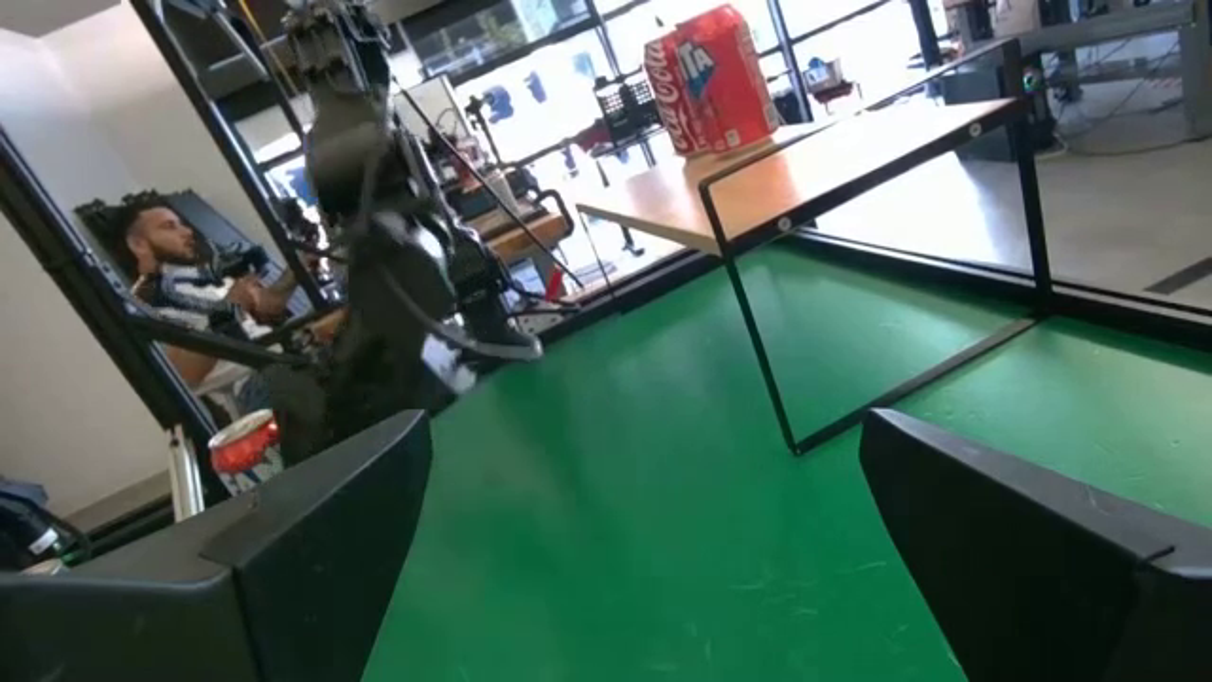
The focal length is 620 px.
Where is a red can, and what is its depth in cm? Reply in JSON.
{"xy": [716, 55], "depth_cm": 52.1}
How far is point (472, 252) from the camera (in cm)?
70.5
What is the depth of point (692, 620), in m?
0.31
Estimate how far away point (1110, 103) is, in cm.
285.7
